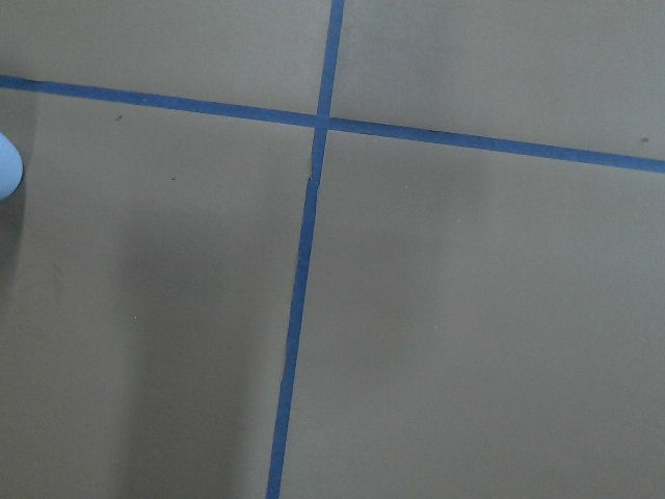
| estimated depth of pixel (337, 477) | 374 millimetres. |
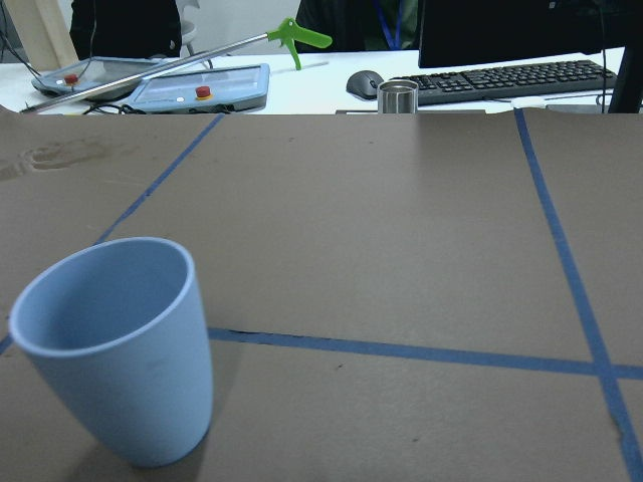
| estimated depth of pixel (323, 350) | 308 millimetres. |
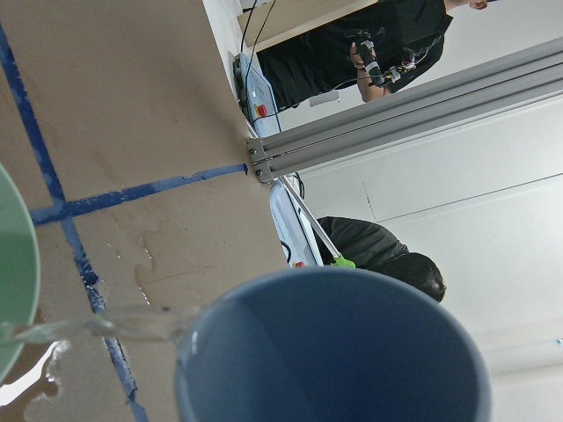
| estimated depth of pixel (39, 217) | 233 millimetres. |
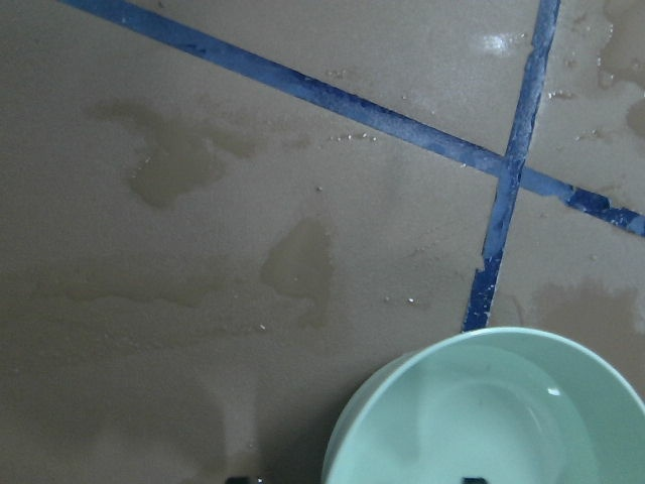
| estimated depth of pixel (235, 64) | 182 millimetres. |
